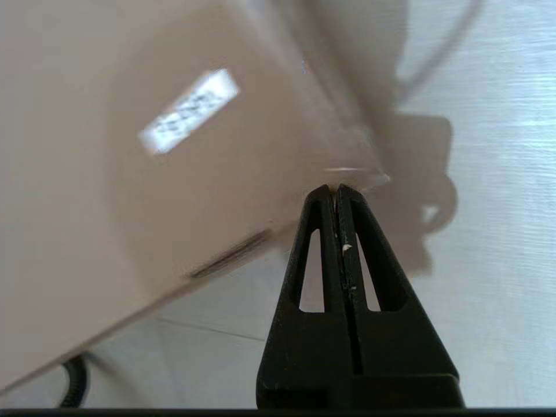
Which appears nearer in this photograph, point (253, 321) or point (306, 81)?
point (306, 81)

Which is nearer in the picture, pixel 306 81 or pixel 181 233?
pixel 306 81

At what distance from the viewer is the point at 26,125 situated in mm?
275

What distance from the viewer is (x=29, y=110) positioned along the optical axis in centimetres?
26.9

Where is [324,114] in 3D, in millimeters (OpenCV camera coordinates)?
(24, -48, 190)

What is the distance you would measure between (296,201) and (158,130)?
0.097 meters

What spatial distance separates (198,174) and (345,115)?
3.94 inches

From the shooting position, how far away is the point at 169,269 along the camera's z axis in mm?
280

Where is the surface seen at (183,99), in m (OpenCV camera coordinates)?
(-0.054, -0.062, 0.218)

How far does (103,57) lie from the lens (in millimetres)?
232

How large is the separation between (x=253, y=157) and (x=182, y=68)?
63mm

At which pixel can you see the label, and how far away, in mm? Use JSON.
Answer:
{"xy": [189, 110], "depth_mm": 219}

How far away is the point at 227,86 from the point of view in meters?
0.204

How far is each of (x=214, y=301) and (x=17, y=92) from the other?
0.652ft

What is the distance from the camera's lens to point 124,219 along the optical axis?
279mm

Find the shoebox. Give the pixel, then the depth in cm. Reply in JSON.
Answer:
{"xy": [76, 173], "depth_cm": 27.8}

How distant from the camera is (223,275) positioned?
0.271 m

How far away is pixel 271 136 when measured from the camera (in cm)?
20.5
